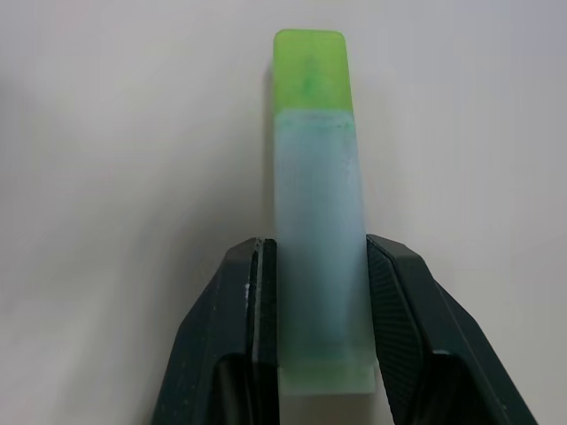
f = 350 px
In this image, which is closer: the spot at (408, 230) or the highlighter at (317, 203)? Tell me briefly.
=> The highlighter at (317, 203), by the look of it.
How far off is the spot at (226, 280) from whoever took this picture? Tell me briefly.
=> About 6.8 cm from the camera.
The highlighter at (317, 203) from the spot at (293, 116), distance? Tell me briefly.
=> roughly 2.6 cm
